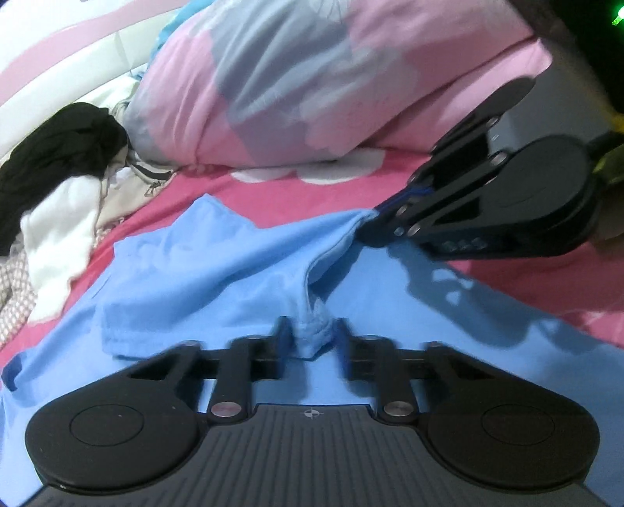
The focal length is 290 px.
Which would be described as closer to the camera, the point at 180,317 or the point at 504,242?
the point at 504,242

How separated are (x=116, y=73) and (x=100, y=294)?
1.03 m

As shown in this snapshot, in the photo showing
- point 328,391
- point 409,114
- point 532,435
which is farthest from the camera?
point 409,114

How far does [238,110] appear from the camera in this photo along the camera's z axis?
25.3 cm

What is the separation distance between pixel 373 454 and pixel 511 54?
28.7 centimetres

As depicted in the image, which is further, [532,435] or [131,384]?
[131,384]

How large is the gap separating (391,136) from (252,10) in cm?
18.7

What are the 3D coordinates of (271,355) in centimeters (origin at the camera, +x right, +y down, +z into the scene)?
(-1.5, 3.5, 10.0)

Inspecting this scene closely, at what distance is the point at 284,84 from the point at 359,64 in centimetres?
6.8

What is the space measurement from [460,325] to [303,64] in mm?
227

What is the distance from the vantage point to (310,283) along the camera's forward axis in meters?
0.16

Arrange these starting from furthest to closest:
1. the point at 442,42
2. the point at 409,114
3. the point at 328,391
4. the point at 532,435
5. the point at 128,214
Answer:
the point at 128,214, the point at 409,114, the point at 442,42, the point at 328,391, the point at 532,435

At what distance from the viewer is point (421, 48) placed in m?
0.17

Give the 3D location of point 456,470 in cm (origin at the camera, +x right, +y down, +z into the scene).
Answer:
(2.9, 4.3, 4.2)

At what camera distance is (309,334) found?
0.14m

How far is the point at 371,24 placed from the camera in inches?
6.63

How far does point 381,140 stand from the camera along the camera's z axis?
28.5cm

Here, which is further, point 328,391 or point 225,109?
point 225,109

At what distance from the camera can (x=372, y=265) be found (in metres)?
0.18

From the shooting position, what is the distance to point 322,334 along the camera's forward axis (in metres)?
0.14

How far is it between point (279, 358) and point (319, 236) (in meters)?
0.10

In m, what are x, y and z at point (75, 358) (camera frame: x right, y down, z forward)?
(-0.207, 0.088, 0.183)

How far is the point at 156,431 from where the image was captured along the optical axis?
0.05 m
